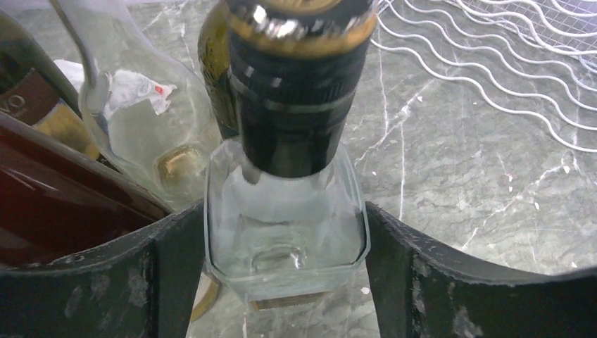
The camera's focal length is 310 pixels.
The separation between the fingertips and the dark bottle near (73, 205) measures 0.085 meters.
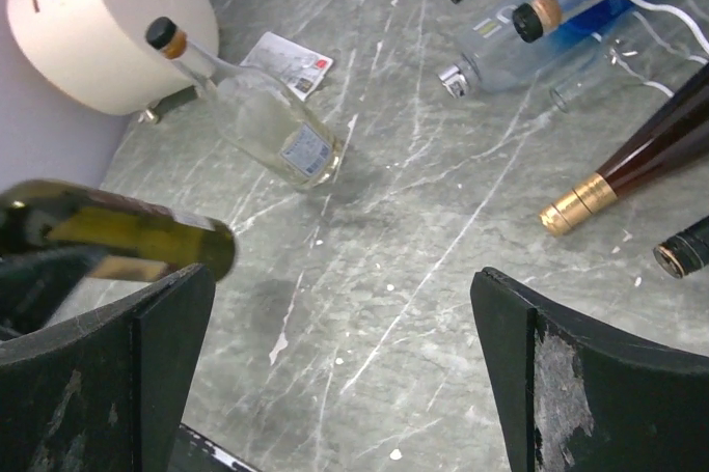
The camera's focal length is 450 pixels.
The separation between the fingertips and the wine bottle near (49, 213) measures 0.272 meters.
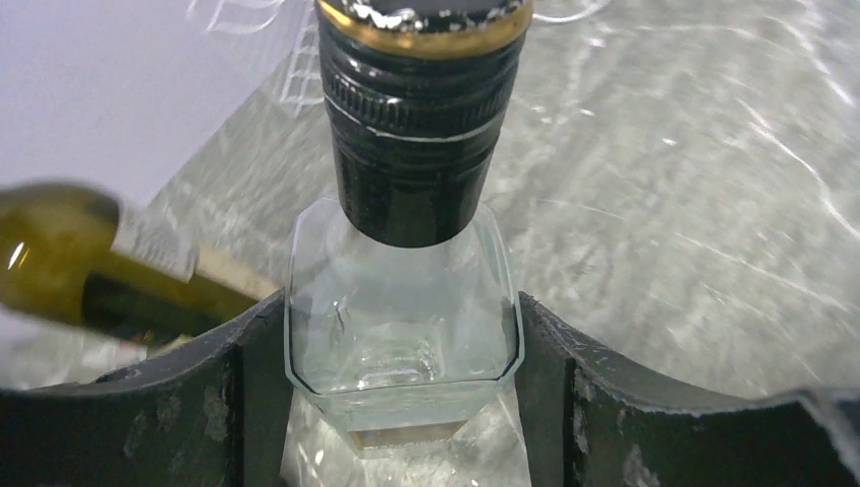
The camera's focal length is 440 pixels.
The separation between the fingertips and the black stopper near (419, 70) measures 0.094 meters.
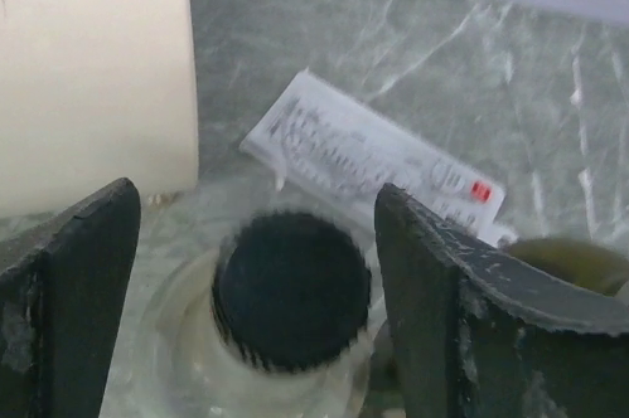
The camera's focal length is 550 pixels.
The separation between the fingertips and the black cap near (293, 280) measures 0.056 meters.
